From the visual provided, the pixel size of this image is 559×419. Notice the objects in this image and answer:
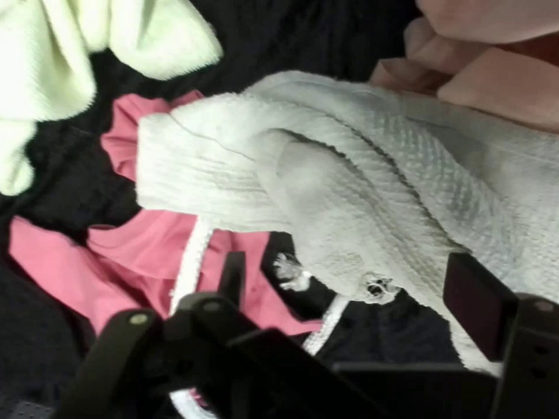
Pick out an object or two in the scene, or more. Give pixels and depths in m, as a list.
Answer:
- pink cloth (150,251): 0.300 m
- grey-white cloth (336,175): 0.189 m

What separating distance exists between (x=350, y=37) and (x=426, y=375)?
0.216 m

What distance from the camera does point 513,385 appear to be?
81 millimetres

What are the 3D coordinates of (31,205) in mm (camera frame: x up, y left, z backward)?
(4, 203, -345)

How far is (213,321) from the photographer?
0.362ft

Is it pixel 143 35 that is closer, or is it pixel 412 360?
pixel 143 35

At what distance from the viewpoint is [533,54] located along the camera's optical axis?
0.632 ft

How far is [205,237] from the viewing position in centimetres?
28.8

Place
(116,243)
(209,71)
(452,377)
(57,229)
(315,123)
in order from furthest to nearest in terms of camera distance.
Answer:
(57,229), (116,243), (209,71), (315,123), (452,377)

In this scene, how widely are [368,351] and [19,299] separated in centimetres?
32.6

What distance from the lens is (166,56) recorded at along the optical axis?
252 millimetres

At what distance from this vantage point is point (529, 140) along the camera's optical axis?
19.5 cm

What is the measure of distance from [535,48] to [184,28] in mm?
178

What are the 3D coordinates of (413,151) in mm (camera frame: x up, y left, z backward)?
(24, -56, -180)

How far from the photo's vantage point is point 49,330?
410 millimetres

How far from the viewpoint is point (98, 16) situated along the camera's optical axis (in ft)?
0.771

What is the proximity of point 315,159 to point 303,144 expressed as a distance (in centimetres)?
1.2

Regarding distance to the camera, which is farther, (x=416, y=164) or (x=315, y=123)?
(x=315, y=123)
